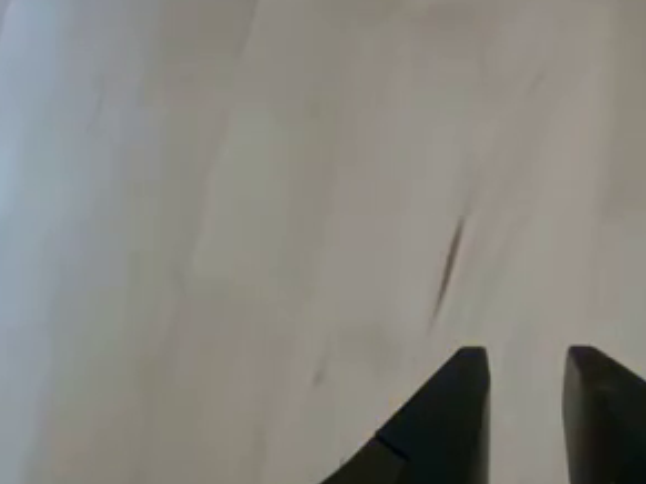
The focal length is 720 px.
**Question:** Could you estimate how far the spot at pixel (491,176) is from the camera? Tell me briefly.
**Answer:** The depth is 21.5 centimetres.

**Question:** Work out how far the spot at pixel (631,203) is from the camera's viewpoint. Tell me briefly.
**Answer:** Around 19.1 centimetres.

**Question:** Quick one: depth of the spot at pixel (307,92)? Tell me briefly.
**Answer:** About 26.0 centimetres from the camera.

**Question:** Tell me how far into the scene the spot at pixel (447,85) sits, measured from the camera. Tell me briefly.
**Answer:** About 23.2 centimetres.

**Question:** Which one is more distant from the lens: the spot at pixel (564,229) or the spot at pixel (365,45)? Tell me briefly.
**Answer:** The spot at pixel (365,45) sits farther back.

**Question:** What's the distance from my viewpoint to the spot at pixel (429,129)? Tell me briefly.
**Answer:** About 23.1 centimetres from the camera.

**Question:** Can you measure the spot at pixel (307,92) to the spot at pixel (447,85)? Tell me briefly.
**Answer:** It comes to 5.3 centimetres.

